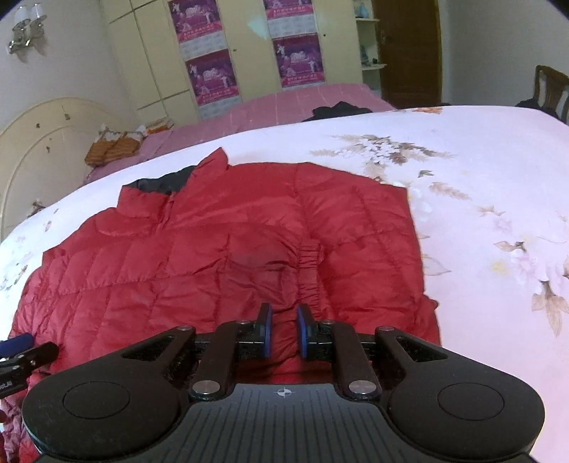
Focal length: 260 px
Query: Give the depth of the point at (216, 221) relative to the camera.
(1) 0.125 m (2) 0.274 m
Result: 2
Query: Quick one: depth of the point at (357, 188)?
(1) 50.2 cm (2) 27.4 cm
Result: 2
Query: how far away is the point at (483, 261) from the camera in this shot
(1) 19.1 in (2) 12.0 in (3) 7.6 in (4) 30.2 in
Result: 3
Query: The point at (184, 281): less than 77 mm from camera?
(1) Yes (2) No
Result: 2
